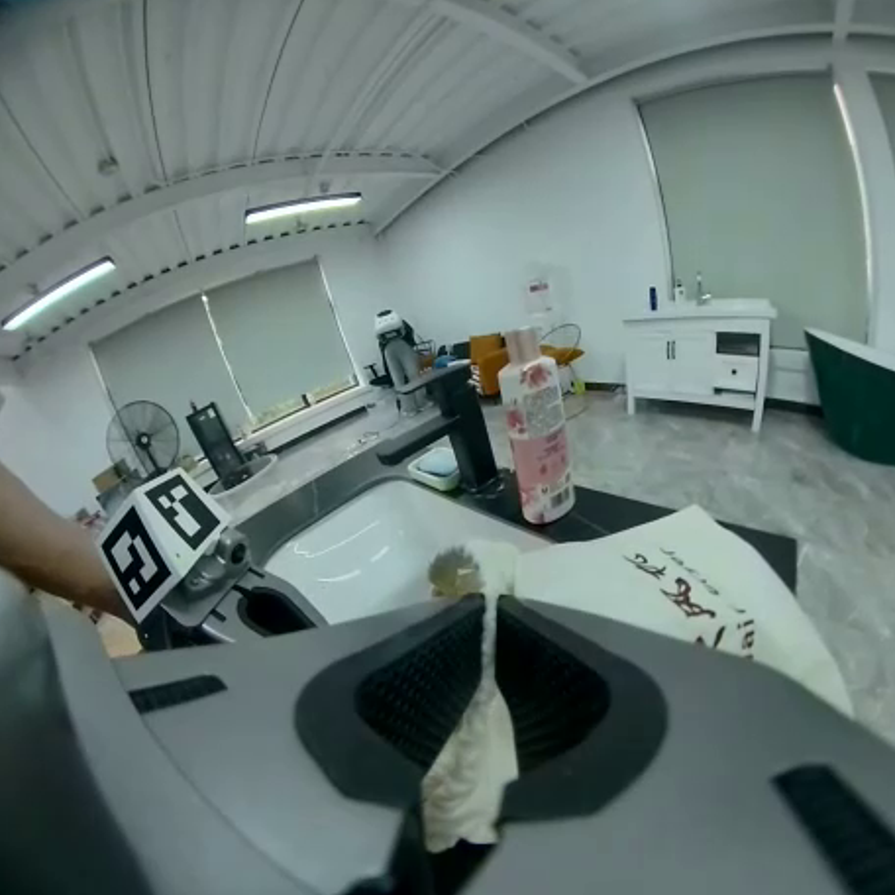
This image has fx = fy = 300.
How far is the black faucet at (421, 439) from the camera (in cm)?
39.3
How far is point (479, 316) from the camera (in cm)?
345.0
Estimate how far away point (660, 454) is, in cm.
166.4
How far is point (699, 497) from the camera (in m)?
1.269
